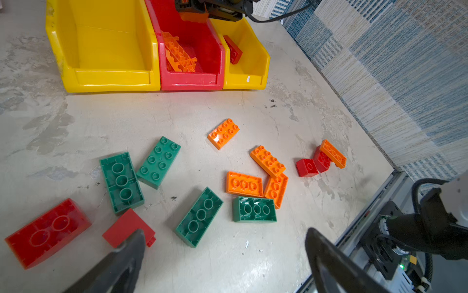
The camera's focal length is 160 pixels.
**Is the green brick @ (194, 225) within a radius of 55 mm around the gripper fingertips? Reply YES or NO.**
NO

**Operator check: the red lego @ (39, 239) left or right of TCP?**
left

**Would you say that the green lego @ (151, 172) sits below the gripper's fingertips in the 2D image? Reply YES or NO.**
NO

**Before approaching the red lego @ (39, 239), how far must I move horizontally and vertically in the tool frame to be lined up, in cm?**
17.1 cm left; 5.7 cm down

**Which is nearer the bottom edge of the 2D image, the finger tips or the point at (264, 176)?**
the finger tips

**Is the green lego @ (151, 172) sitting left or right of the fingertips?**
left

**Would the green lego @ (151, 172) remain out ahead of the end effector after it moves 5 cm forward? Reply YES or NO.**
YES

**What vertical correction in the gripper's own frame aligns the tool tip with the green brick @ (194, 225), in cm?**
9.7 cm down

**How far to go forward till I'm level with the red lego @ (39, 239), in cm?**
roughly 3.8 cm

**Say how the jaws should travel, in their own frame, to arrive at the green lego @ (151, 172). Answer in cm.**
9.4 cm left; 4.3 cm down; 11.6 cm forward

